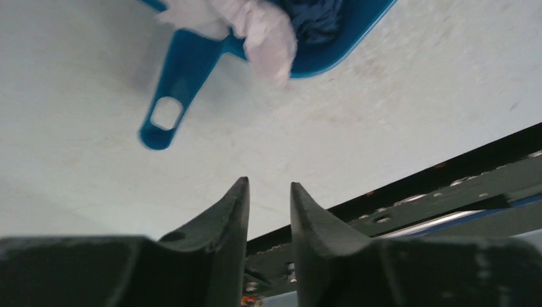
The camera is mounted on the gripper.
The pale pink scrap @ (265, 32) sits 11.1 cm from the camera.
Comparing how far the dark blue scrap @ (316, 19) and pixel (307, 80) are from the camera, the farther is pixel (307, 80).
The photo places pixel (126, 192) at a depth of 23.4 cm.
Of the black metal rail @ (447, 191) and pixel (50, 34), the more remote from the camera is the black metal rail @ (447, 191).
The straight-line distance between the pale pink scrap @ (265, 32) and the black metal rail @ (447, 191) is 20.4 cm.
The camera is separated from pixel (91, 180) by 22.3 cm.
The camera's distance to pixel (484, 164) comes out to 20.6 cm.
